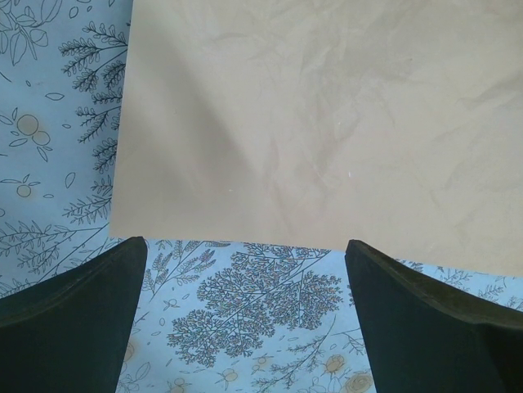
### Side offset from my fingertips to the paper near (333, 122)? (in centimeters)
Roughly 6 cm right.

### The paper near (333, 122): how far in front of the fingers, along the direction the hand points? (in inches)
Roughly 4 in ahead of the tips.

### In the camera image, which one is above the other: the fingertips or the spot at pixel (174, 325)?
In the camera image, the fingertips are above the spot at pixel (174, 325).

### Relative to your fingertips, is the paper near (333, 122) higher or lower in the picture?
In the picture, the paper near (333, 122) appears higher than the fingertips.

